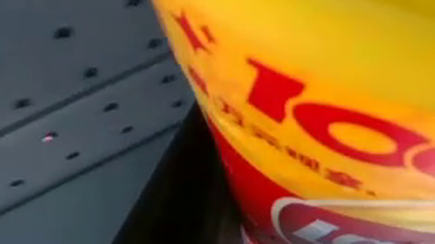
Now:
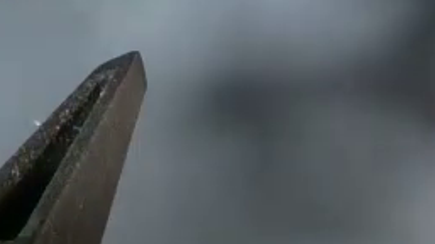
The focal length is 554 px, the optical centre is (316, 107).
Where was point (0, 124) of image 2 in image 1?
out of view
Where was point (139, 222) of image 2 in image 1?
out of view
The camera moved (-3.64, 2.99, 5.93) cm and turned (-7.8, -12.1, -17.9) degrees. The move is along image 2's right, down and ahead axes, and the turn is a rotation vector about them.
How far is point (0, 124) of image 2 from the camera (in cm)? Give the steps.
Match in image 1: out of view, so can't triangulate
Depth ≈ 18.5 cm
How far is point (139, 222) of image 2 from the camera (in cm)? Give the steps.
Match in image 1: out of view, so can't triangulate
Depth ≈ 17.7 cm
